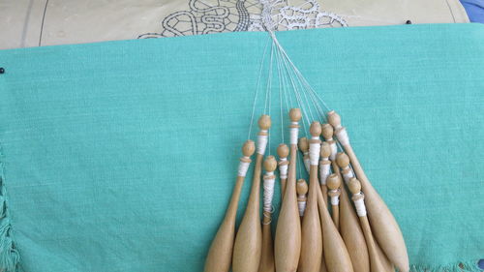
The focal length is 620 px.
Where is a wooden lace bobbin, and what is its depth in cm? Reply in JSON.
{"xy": [332, 242], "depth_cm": 44.3}
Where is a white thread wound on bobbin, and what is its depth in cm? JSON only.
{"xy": [268, 192], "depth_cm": 45.4}
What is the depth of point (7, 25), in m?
0.478
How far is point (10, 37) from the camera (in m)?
0.475
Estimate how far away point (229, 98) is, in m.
0.465
